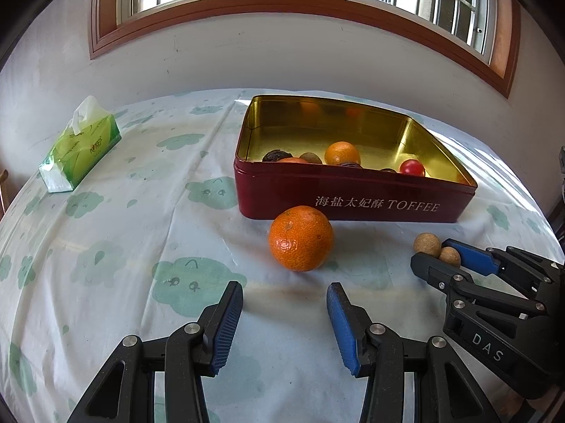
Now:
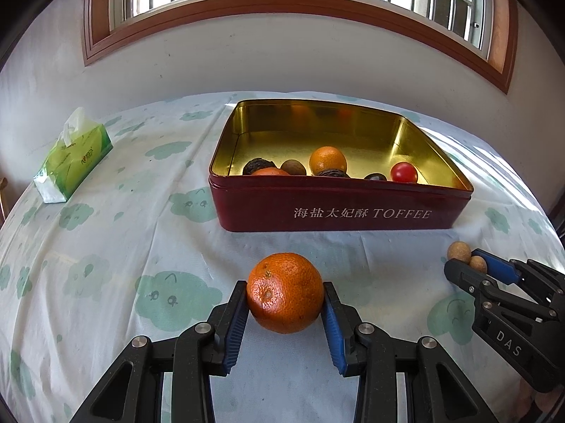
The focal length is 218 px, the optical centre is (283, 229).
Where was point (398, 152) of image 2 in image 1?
[404, 151]
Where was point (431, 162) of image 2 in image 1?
[436, 160]
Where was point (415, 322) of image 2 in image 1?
[428, 306]
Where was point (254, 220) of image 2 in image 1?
[276, 207]
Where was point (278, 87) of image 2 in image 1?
[285, 86]
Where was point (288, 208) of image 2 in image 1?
[310, 195]
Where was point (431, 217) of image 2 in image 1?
[439, 210]
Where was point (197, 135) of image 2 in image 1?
[210, 128]
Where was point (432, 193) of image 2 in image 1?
[440, 187]
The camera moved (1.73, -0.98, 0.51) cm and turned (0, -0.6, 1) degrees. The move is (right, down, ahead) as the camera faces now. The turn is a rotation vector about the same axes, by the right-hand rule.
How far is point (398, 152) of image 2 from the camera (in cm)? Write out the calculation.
Match in image 1: (404, 151)
Lens distortion: too large to triangulate
Depth ≈ 27.0 cm
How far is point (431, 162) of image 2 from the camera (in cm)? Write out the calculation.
Match in image 1: (436, 160)
Lens distortion: too large to triangulate
Depth ≈ 21.2 cm
